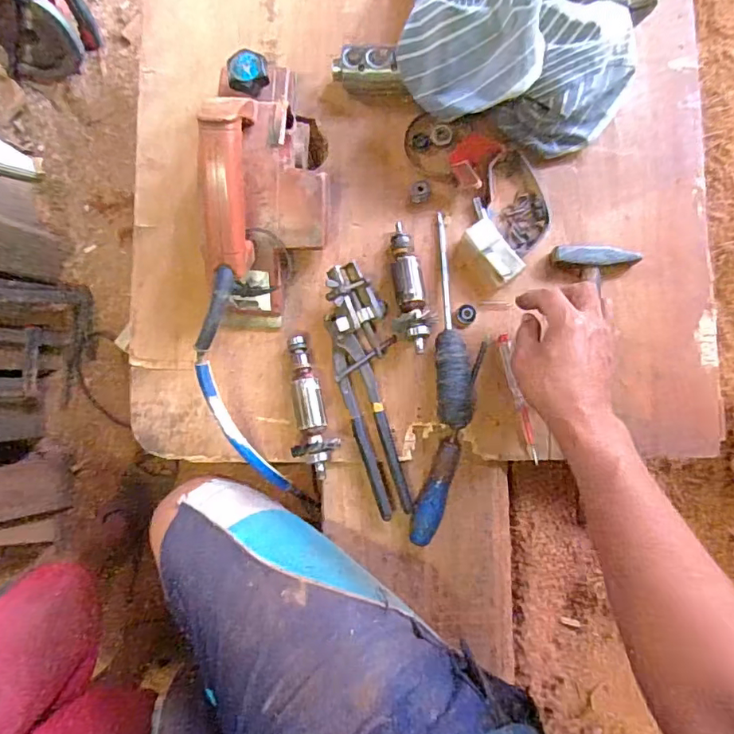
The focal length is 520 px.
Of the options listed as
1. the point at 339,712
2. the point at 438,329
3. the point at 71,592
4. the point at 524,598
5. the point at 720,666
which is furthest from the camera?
the point at 71,592

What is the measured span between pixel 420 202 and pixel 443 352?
0.173 m

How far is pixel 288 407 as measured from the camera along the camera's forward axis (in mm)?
567

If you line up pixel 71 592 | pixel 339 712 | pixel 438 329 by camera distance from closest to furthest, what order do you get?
1. pixel 339 712
2. pixel 438 329
3. pixel 71 592

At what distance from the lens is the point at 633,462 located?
41.5 cm

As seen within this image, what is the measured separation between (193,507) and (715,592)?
0.435 meters

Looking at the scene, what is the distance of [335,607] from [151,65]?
24.13 inches

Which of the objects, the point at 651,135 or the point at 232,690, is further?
the point at 651,135

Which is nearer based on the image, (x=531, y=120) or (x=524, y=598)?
(x=531, y=120)

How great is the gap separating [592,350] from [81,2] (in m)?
1.505

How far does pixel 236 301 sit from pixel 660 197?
1.584ft

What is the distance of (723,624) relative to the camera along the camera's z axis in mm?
353

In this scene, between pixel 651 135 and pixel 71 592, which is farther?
pixel 71 592

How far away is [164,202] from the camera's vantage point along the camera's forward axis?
576mm

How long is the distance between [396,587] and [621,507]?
248 millimetres

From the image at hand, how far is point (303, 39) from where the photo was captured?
605 millimetres

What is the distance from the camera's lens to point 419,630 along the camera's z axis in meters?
0.466

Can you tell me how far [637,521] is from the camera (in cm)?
39.9

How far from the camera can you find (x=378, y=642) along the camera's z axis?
443mm

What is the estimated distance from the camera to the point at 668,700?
36.3 cm

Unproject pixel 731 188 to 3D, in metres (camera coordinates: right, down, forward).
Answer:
(0.419, -0.206, 0.602)

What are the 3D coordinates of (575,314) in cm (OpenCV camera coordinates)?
(18.1, -4.6, 45.4)

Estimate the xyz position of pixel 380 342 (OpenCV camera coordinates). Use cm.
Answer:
(1.5, -2.6, 55.7)
